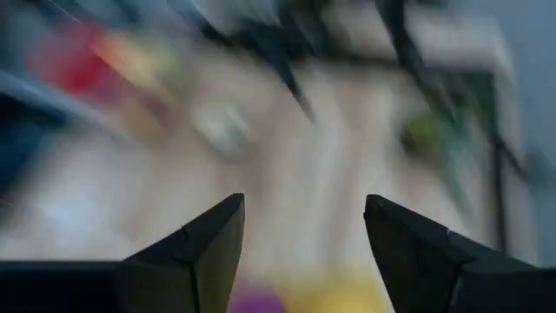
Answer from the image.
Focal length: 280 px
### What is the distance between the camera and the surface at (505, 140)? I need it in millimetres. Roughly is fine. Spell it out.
Four hundred forty-seven millimetres

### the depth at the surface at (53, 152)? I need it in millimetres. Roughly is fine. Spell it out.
Four hundred seventy-eight millimetres

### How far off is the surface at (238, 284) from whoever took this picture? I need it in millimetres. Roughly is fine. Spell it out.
Three hundred eighty-one millimetres

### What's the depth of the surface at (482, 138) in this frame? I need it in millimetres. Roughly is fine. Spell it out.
Four hundred forty-seven millimetres

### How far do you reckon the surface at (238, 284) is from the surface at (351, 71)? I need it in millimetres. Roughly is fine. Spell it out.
Four hundred eight millimetres

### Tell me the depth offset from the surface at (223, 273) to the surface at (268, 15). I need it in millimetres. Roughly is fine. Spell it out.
Four hundred fifty-one millimetres

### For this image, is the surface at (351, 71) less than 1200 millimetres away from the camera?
Yes

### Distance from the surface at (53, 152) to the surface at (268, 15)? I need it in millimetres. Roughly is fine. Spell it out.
Four hundred fifty-one millimetres

